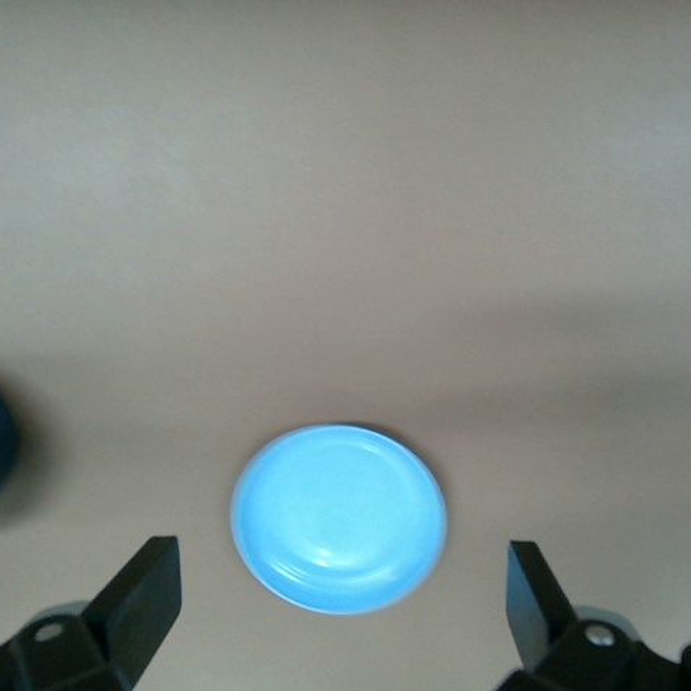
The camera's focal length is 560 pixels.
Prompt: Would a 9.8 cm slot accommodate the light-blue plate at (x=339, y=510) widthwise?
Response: Nope.

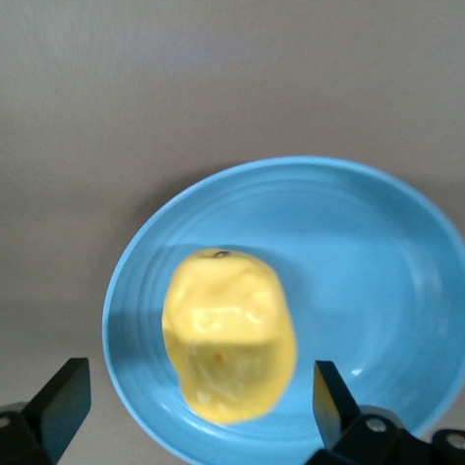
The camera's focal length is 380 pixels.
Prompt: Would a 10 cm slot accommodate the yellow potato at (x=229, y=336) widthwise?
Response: Yep.

